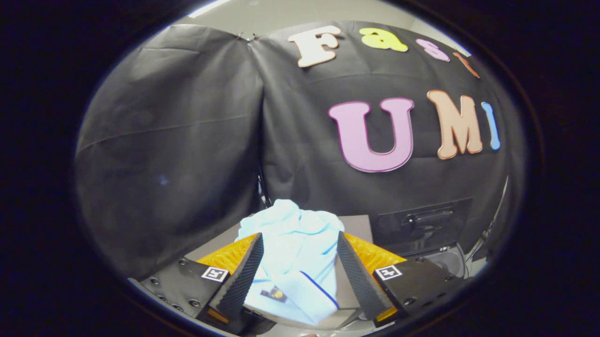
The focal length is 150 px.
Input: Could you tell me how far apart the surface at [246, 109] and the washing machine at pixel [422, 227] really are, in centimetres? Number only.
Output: 75.5
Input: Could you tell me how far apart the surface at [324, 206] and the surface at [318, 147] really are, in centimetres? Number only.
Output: 28.0
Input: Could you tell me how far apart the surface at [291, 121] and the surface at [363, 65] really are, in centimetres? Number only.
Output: 40.7
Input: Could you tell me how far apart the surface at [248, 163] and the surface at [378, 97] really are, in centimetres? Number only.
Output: 55.1
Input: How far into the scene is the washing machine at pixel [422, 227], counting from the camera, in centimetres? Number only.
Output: 32.3
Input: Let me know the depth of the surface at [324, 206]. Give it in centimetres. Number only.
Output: 63.6
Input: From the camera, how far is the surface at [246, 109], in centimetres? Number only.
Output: 51.0
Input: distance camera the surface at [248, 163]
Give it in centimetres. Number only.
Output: 53.5
